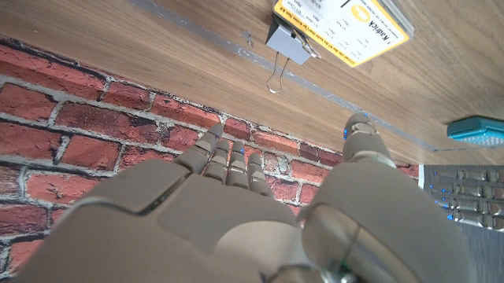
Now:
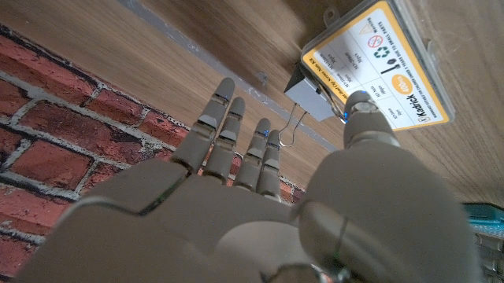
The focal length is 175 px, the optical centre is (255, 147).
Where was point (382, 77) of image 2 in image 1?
[342, 10]
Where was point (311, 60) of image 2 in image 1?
[281, 8]
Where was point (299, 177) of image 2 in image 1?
[304, 131]
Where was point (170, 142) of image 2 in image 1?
[180, 119]
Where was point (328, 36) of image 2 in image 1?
out of view
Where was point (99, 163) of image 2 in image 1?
[126, 146]
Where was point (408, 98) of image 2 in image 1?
[369, 25]
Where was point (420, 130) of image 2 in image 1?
[394, 55]
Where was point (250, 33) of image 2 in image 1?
out of view
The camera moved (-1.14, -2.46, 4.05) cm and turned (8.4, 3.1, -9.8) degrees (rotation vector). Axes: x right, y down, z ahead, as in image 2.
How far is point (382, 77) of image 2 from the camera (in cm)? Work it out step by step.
In image 1: (342, 10)
Lens distortion: small, but non-square pixels can throw off triangulation
Estimated depth ≈ 13.4 cm
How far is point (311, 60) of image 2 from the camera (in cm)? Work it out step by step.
In image 1: (281, 8)
Lens distortion: small, but non-square pixels can throw off triangulation
Estimated depth ≈ 14.1 cm
